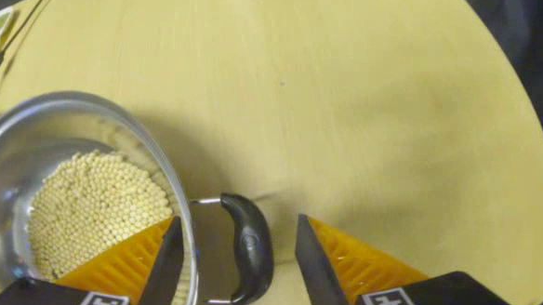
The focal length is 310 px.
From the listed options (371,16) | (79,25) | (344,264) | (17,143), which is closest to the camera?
(344,264)

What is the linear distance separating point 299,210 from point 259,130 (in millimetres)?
85

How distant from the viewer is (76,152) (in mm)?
247

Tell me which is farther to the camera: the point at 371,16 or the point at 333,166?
the point at 371,16

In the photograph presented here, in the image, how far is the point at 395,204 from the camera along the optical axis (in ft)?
0.740

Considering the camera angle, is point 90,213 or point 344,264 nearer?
point 344,264

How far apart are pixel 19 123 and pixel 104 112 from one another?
3.88 inches

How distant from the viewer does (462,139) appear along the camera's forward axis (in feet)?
0.769

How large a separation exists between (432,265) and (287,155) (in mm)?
166

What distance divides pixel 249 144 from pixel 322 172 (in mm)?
67

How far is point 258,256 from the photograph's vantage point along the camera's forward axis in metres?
0.160

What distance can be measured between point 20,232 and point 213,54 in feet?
1.024

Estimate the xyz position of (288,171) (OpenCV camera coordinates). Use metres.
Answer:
(0.014, 0.018, 0.243)

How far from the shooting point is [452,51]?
0.867 ft

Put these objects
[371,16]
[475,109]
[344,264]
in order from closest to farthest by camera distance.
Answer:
[344,264] → [475,109] → [371,16]

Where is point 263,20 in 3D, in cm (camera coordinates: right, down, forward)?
(-0.6, -16.4, 30.1)

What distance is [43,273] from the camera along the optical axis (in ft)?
0.720

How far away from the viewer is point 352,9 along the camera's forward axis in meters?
0.295

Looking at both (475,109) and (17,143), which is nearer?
(17,143)

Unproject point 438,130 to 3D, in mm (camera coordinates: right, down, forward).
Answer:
(151, -15, 241)

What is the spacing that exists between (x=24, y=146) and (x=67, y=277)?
0.209m

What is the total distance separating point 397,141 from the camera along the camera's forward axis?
242mm

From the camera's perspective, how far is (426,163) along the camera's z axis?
0.763 ft
